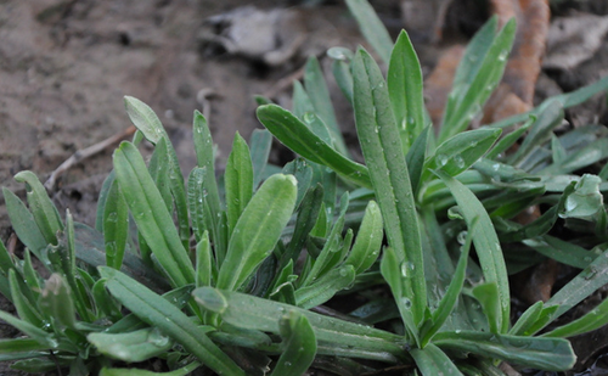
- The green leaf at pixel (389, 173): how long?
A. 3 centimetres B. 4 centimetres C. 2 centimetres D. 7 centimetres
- D.
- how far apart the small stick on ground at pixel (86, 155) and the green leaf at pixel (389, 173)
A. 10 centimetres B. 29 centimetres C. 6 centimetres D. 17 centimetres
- A.
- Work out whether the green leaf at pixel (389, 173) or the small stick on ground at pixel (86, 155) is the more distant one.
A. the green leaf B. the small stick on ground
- B.
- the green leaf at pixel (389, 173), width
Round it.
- 1 centimetre
